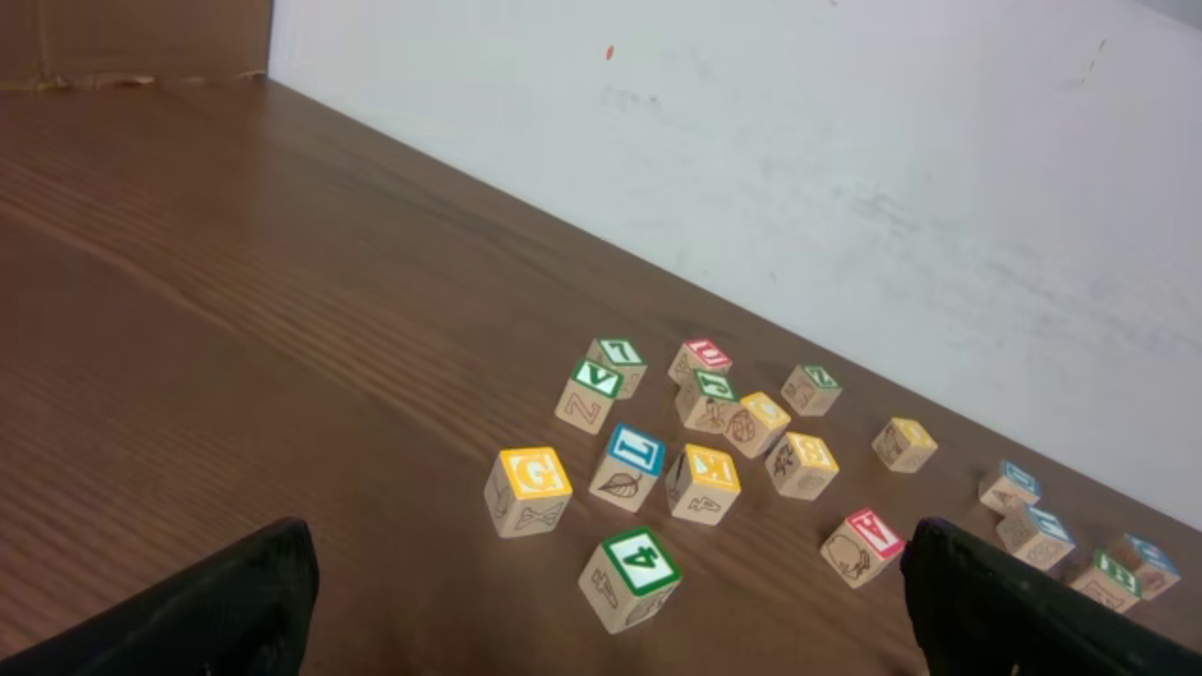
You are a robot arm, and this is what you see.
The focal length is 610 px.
Estimate the cube at pixel (631, 573)'s real width, not how big it looks in the image. Answer: Approximately 4.1 cm.
What's the depth to the cube at pixel (631, 573)? Answer: The camera is 26.6 cm from the cube at pixel (631, 573).
